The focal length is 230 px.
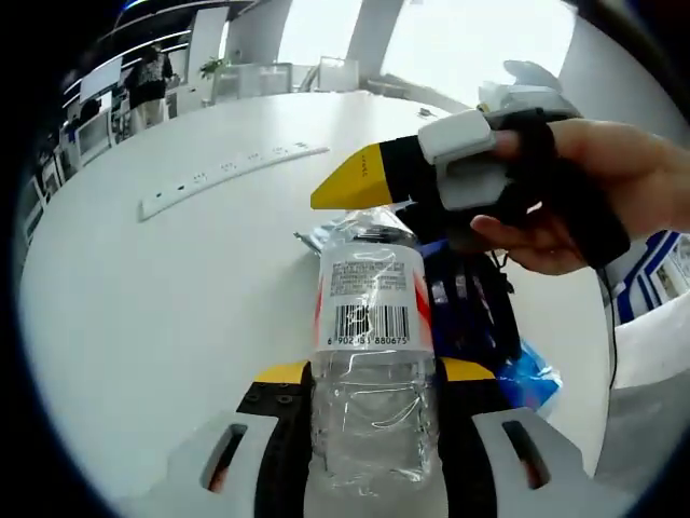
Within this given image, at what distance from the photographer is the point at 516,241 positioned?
114 mm

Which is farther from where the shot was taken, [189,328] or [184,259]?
[184,259]

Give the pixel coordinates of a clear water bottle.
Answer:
[372, 324]

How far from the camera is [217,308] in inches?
5.11

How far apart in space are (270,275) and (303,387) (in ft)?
0.33

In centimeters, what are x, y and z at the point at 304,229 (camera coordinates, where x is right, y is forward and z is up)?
(-5.5, 19.7, 3.3)

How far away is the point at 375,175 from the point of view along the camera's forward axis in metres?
0.11

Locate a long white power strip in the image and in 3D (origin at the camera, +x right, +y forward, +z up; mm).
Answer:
(233, 173), at (-167, 234, 116)

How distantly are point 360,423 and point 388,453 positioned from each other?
0.059ft

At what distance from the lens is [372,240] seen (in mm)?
105

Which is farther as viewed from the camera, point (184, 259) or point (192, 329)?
point (184, 259)

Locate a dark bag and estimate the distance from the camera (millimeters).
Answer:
[474, 313], 134 millimeters

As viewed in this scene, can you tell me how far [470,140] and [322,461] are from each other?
0.496 feet

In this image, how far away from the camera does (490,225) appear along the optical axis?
0.11 m

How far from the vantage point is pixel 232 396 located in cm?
9.8

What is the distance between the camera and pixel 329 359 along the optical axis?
0.265 ft

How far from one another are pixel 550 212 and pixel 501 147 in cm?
4.8

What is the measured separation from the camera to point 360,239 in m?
0.11

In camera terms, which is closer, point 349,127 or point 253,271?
point 253,271

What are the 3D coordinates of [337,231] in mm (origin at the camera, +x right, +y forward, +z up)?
(-15, 114, 18)

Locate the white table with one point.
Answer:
(162, 302)
